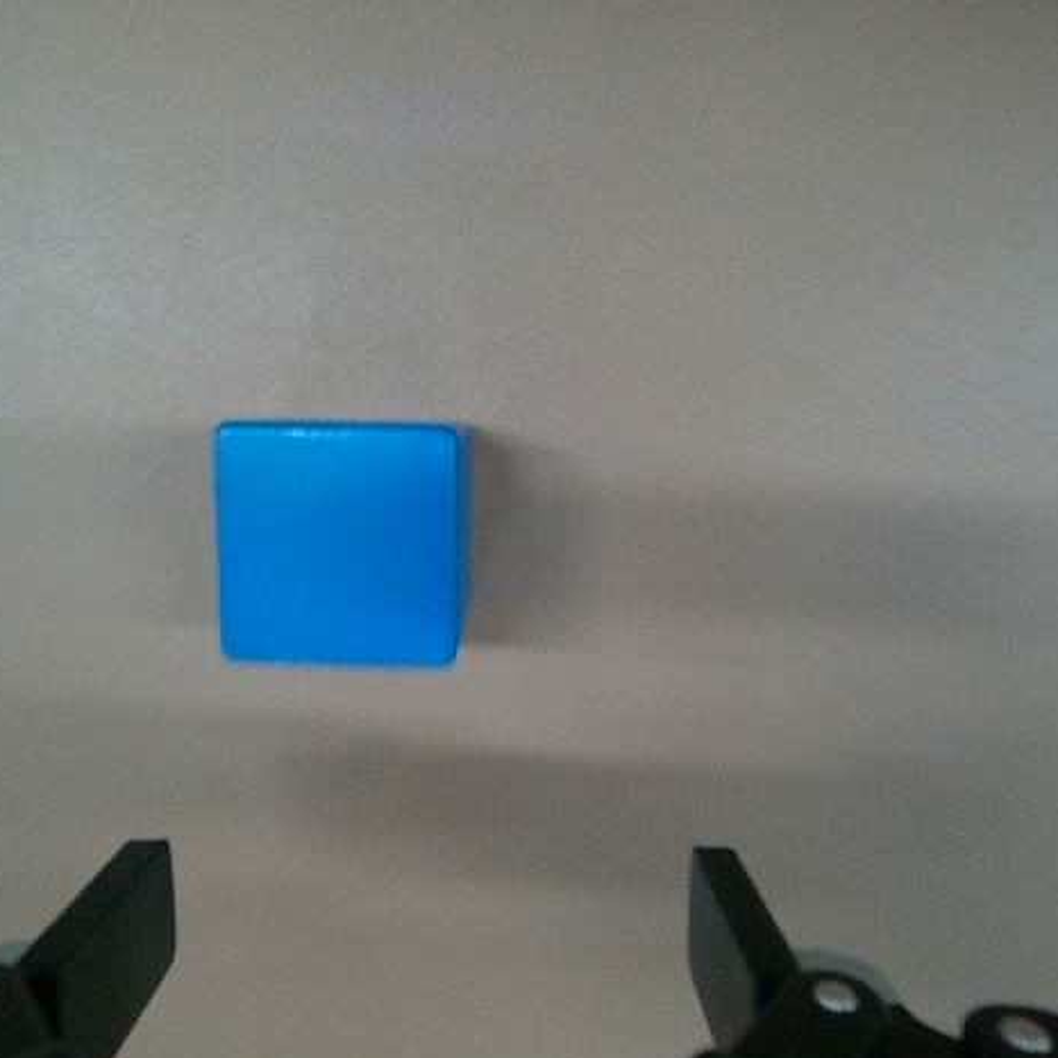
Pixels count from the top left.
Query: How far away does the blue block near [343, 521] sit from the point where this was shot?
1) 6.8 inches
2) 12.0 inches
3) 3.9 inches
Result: 1
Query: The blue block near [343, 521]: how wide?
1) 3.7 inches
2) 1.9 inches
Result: 2
